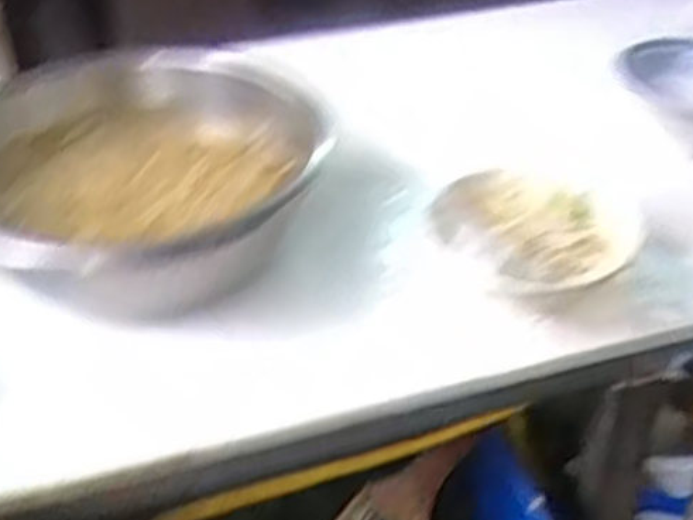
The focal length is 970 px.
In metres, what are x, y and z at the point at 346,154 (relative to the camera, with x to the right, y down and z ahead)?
(0.000, -0.114, 1.042)

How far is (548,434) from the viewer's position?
3.838 ft

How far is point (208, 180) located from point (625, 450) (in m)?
0.522

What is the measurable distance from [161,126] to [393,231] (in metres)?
0.290

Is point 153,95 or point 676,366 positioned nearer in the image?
point 676,366

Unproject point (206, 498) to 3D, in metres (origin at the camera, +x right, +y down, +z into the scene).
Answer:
(-0.121, 0.207, 0.844)

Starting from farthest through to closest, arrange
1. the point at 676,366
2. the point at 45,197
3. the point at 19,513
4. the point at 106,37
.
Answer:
the point at 106,37, the point at 45,197, the point at 676,366, the point at 19,513

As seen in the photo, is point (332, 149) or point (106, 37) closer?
point (332, 149)

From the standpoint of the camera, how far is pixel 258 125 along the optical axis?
1.052 m

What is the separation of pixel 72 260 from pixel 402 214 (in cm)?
41.3

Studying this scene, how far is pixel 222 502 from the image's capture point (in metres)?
0.870

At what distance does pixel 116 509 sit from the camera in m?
0.783

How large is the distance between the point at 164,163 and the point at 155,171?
0.012 meters

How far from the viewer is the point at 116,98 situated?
0.978 m

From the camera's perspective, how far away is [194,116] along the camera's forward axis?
100.4cm

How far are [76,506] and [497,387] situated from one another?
1.216 ft

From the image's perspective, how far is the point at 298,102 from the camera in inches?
39.80

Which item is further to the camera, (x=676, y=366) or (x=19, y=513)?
(x=676, y=366)

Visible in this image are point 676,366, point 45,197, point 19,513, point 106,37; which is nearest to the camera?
point 19,513

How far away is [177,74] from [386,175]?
0.811 ft

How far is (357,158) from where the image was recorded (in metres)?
1.047

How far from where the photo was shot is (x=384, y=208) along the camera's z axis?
1094mm

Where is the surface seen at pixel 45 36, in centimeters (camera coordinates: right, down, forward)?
(-64.7, -48.2, 208.0)
